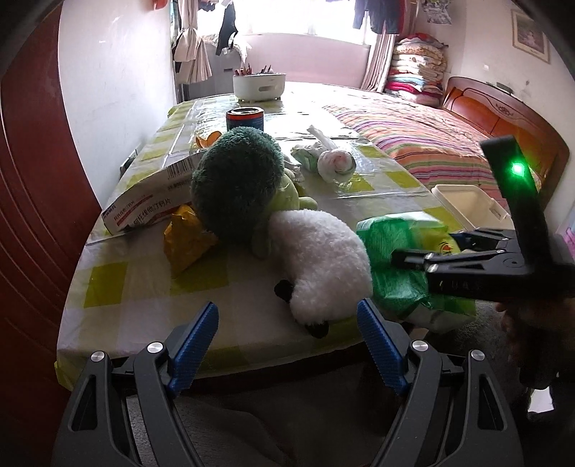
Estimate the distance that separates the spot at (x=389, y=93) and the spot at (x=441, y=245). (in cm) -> 300.8 centimeters
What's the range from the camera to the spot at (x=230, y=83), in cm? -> 168.6 centimeters
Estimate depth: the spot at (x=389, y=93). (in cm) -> 214.2 centimeters
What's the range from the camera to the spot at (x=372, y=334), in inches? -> 3.6 inches
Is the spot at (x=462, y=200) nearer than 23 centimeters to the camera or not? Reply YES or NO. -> NO
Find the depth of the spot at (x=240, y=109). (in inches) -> 8.3 inches
